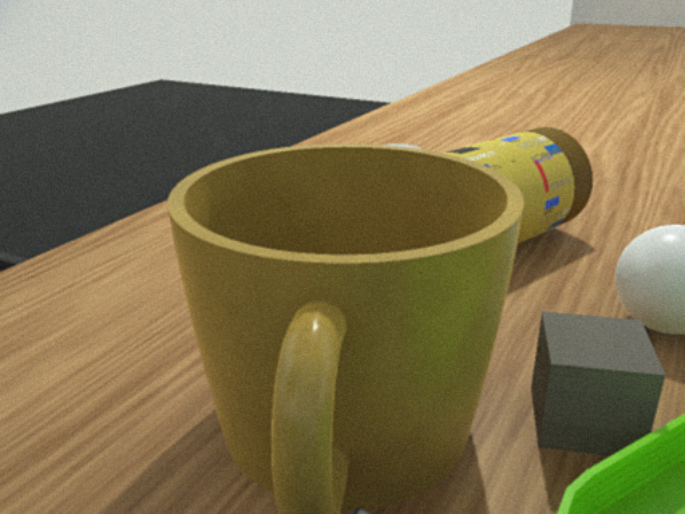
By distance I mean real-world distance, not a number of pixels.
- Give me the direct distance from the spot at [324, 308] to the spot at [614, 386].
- 84 mm
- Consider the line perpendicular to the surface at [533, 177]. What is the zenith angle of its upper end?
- 56 degrees
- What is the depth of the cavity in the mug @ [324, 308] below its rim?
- 62 mm
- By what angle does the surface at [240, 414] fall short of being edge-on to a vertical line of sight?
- 7 degrees
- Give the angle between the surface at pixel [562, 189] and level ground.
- 78 degrees
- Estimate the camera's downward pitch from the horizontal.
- 25 degrees
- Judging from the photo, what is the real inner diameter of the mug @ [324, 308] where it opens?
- 75 mm
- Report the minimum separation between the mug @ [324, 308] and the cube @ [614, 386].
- 14 mm
